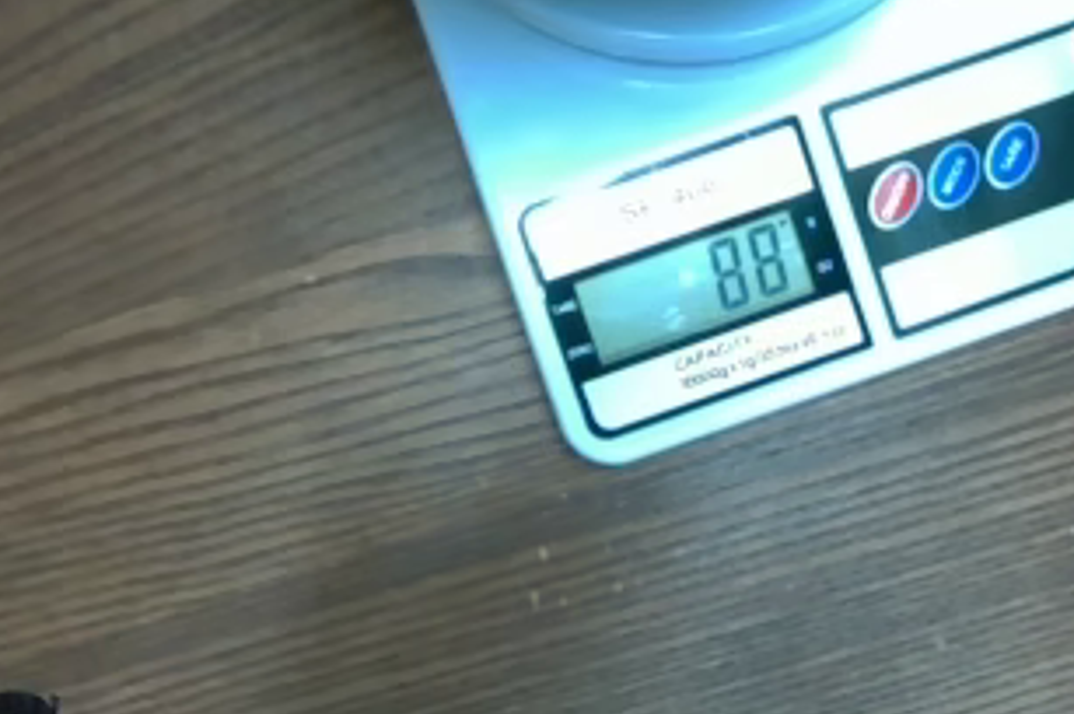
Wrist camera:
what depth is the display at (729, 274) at 0.261m
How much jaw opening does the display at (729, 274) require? 0.020m
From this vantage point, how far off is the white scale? 0.261m
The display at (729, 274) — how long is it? 0.051m
